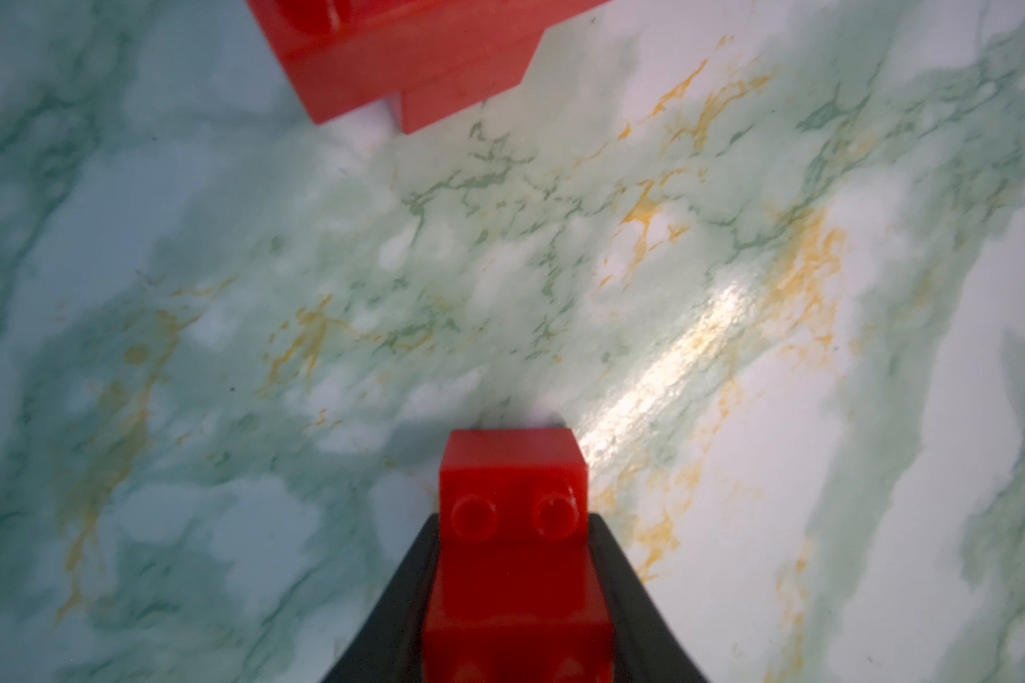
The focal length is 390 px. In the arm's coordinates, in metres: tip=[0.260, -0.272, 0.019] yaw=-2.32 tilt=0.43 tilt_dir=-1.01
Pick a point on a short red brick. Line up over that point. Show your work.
Short red brick: at (512, 470)
Where the gripper would land: (507, 535)
Offset right in the image ≈ 0.000 m
Offset up in the image ≈ 0.021 m
Image right, in the arm's axes = (cos(yaw), sin(yaw)) = (cos(-2.32), sin(-2.32)) = (-0.681, -0.732)
Image up, in the arm's axes = (-sin(yaw), cos(yaw)) = (0.732, -0.681)
Move = offset right × image right + offset up × image up = 0.000 × (-0.681, -0.732) + 0.021 × (0.732, -0.681) = (0.015, -0.014) m
Goal = tip + move = (0.260, -0.272) + (0.015, -0.014) = (0.275, -0.286) m
Distance to move = √(0.015² + (-0.014)²) = 0.021 m
Lined up before the move (within 0.02 m)? 0.021 ≥ 0.02, so no
